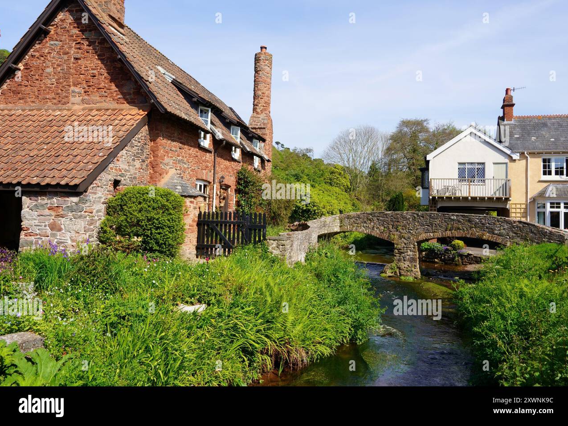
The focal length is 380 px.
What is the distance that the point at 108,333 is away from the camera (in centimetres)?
531

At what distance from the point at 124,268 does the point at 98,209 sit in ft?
10.4

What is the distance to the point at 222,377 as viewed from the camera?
6.22m

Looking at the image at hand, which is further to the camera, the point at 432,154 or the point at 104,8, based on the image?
the point at 432,154

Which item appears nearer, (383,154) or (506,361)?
(506,361)

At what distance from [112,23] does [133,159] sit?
5.59 m

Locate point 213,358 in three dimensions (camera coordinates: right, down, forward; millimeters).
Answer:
(-1162, 2395, 6311)

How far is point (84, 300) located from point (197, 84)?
57.4 ft

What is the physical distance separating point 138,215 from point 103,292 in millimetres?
3681

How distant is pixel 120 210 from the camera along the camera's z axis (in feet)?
33.2

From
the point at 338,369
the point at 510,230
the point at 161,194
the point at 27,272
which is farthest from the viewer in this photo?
the point at 510,230

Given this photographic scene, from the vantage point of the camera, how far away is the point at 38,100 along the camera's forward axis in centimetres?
1251

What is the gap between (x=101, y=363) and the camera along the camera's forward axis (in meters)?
4.75

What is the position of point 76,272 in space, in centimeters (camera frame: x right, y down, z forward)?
(-358, 103, 665)

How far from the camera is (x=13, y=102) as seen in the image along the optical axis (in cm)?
1281

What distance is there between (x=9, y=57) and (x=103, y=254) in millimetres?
9061

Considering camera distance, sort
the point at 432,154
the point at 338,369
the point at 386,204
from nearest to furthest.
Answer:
the point at 338,369, the point at 432,154, the point at 386,204

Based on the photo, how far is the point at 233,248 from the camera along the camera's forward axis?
39.7 ft

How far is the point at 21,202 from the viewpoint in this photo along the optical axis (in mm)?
13369

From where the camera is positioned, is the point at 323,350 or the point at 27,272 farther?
the point at 323,350

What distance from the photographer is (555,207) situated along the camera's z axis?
2417cm

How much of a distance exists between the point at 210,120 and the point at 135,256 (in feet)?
32.0

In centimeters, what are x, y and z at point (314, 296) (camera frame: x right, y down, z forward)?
(77, 211, 971)
